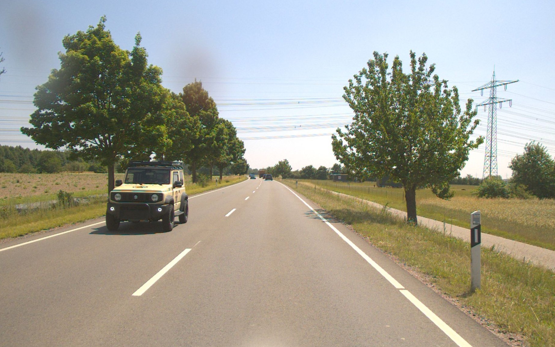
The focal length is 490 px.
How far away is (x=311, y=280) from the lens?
7141 millimetres

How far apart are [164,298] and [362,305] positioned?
2.43m

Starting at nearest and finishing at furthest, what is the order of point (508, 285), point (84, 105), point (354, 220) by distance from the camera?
point (508, 285), point (354, 220), point (84, 105)

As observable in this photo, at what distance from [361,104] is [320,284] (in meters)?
15.3

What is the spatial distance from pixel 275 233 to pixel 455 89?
31.1 ft

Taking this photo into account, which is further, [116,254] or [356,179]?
[356,179]

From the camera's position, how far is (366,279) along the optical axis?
7159 mm

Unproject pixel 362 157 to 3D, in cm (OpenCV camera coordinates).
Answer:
(341, -60, 1942)

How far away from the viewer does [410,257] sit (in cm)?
937

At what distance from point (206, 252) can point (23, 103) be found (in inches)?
826

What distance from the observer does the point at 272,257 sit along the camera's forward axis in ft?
29.7

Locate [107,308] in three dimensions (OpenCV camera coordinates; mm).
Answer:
(-1945, 1467, 5614)

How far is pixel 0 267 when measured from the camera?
786 centimetres

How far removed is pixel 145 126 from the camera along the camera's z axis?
92.8 ft

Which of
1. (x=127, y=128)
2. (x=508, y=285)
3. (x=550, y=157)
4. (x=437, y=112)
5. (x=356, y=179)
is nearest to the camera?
(x=508, y=285)

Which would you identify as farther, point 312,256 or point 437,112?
point 437,112

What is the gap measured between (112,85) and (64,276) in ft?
69.1

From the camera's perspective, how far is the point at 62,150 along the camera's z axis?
1150 inches

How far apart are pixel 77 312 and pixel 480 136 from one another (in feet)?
54.2

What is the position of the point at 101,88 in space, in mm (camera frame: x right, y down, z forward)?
(-9317, -4276, 25980)

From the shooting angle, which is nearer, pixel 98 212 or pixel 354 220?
pixel 354 220

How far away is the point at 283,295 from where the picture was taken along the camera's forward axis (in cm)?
624

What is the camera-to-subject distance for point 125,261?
848 cm
